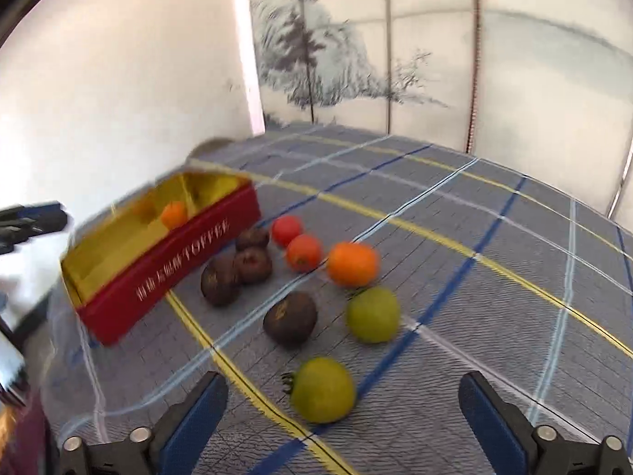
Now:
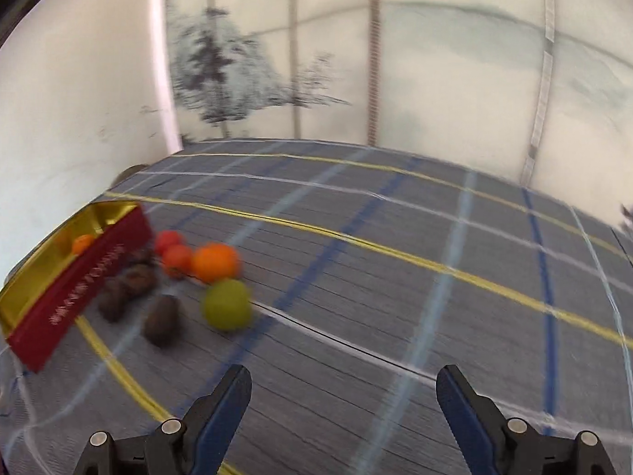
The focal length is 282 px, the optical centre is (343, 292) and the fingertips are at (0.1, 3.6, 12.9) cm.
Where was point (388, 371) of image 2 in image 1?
[522, 403]
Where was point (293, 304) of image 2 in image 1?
[434, 321]
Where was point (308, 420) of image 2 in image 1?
[453, 443]
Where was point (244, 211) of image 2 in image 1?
[366, 208]
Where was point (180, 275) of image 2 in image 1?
[307, 269]
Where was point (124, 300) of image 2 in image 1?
[235, 286]
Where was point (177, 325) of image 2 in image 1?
[313, 327]
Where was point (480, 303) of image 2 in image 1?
[588, 344]
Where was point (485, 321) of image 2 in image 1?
[592, 363]
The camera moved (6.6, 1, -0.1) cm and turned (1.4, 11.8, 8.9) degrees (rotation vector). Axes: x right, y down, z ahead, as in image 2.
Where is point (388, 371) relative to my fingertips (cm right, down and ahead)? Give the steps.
In image 1: (522, 403)
Lens distortion: too large to triangulate
Estimated depth ~ 17.0 cm
Right of the camera ~ 2.8 cm
Down from the camera ~ 4.9 cm
Offset = (right, down, depth) - fingertips = (2.8, 4.9, 17.0) - (0.1, 3.6, 12.9) = (2.7, 1.3, 4.1) cm
Between the fingers? no
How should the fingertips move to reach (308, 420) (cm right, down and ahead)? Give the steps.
In image 1: (453, 443)
Lens distortion: too large to triangulate
Estimated depth ~ 14.7 cm
Right of the camera ~ -2.0 cm
Down from the camera ~ 7.2 cm
Offset = (right, down, depth) - fingertips = (-2.0, 7.2, 14.7) - (0.1, 3.6, 12.9) = (-2.1, 3.6, 1.8) cm
Between the fingers? no
